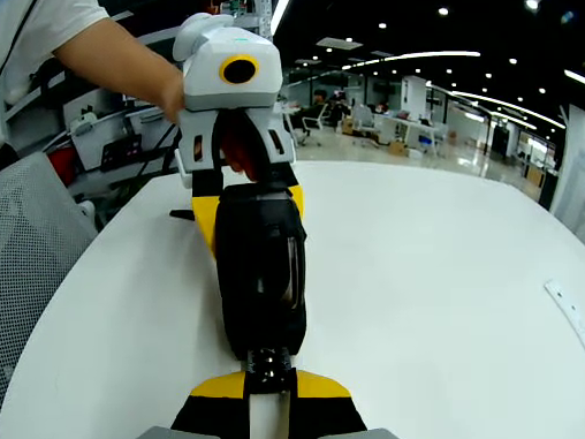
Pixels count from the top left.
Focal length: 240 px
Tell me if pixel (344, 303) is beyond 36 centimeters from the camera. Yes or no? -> no
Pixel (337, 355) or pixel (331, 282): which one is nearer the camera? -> pixel (337, 355)
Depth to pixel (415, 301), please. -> roughly 17.7 centimeters
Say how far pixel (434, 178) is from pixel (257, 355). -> roughly 57.2 centimeters
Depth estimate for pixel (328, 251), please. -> roughly 24.3 centimeters
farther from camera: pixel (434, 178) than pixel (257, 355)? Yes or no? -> yes
